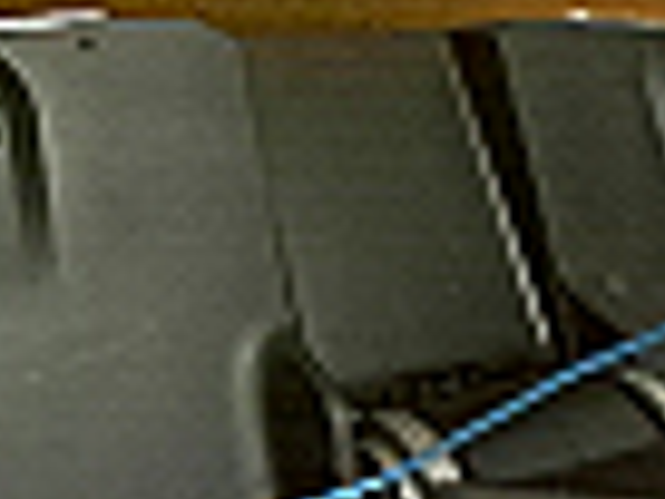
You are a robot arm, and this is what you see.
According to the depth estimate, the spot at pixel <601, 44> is 65 centimeters from the camera.
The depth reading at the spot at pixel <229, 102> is 51 centimeters.
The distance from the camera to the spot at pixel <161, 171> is 49 centimeters.
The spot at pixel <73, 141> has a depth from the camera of 47 centimeters.
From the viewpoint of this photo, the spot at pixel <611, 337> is 59 centimeters away.
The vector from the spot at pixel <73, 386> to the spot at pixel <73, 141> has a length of 13 centimeters.
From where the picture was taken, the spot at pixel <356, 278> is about 56 centimeters away.
